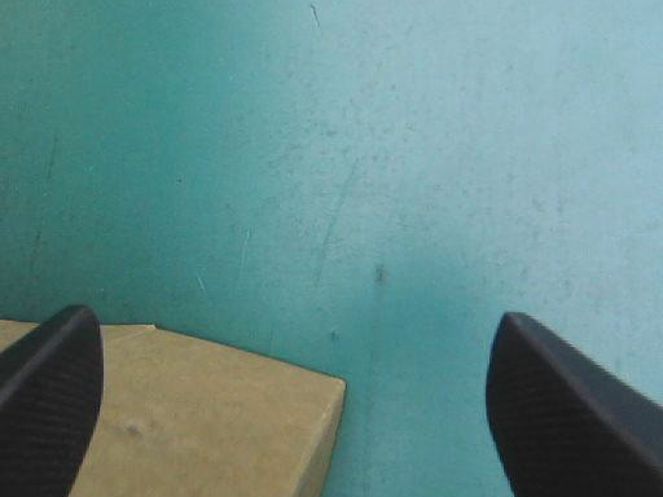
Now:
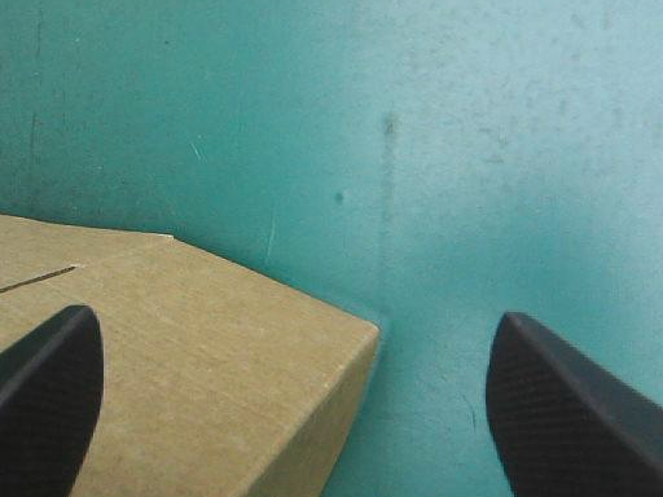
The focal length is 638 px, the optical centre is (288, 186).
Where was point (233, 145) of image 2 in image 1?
[237, 280]
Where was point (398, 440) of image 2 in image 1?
out of view
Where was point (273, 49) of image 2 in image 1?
[280, 198]
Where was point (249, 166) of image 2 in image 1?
[251, 300]
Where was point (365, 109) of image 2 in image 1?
[361, 259]
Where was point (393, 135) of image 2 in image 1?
[384, 284]
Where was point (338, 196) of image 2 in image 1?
[333, 334]
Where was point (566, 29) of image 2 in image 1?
[530, 211]
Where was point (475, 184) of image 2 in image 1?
[454, 334]
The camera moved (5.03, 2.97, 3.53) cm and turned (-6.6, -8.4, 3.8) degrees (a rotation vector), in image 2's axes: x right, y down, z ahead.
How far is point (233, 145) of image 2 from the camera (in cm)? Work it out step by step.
Match in image 1: (237, 280)
Lens distortion: small
Corrected for the turn = (237, 280) rotated by (6.6, 8.4, -3.8) degrees = (335, 206)
Shift in x = 335 - 233 = 102 px
Pixels from centre = 335 - 288 = 47 px
Depth = (focal length · move right - pixels from centre · move ahead) / shift = (638 · 5.03 - 47 · 3.53) / 102 = (3209.14 - 165.91) / 102 = 3043.23 / 102 = 29.8 cm
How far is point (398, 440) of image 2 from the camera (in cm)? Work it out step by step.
Match in image 1: out of view, so can't triangulate
Depth ≈ 27.0 cm
